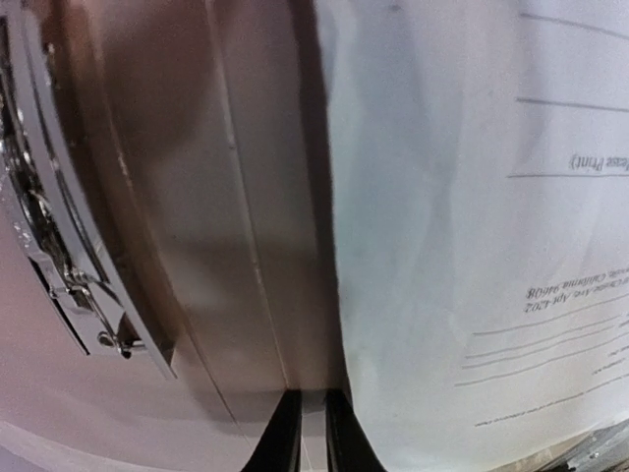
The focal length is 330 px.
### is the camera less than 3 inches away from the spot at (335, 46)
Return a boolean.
true

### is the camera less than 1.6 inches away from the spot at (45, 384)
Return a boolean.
false

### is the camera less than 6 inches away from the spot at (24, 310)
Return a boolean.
true

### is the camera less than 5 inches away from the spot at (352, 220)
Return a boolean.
true

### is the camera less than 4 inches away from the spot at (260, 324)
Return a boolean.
true

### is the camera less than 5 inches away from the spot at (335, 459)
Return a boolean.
true

